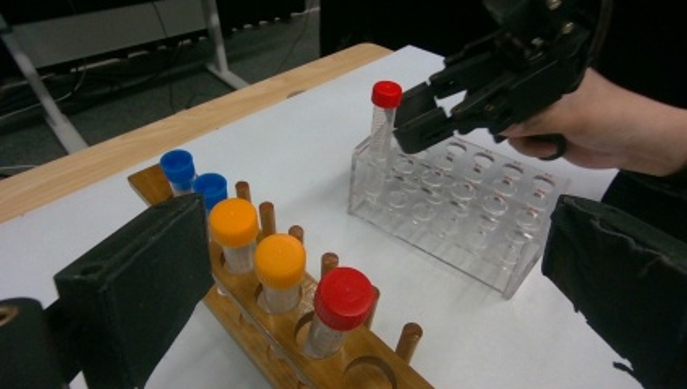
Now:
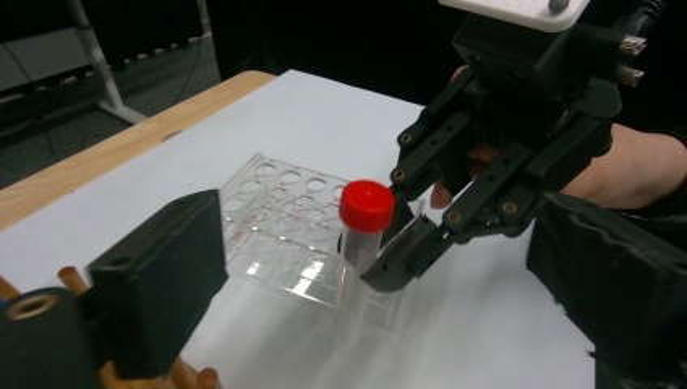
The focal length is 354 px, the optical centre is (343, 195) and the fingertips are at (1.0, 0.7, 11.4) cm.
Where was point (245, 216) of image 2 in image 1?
[388, 169]
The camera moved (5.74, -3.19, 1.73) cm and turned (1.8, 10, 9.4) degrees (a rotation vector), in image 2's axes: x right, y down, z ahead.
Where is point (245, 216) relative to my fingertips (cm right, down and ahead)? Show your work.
Same point in image 1: (388, 169)
Lens distortion: small
Corrected for the turn = (388, 169) rotated by (-1.8, -10, -9.4) degrees = (322, 178)
Disparity in x = 322 − 245 = 77 px
Pixels from centre = 322 − 343 = -21 px
Depth = (focal length × move right − pixels from centre × move ahead) ÷ disparity = (354 × 5.74 − (-21) × 1.73) ÷ 77 = (2031.96 − (-36.33)) ÷ 77 = 2068.29 ÷ 77 = 26.9 cm
Right of the camera = (x − centre x) × depth ÷ focal length = (245 − 343) × 26.9 ÷ 354 = -7.4 cm
Down from the camera = (y − centre y) × depth ÷ focal length = (216 − 195) × 26.9 ÷ 354 = 1.6 cm
Offset = (right, down, depth) − fingertips = (-7.4, 1.6, 26.9) − (1.0, 0.7, 11.4) = (-8.4, 0.9, 15.5) cm
Would closing now pinch that exact spot? no
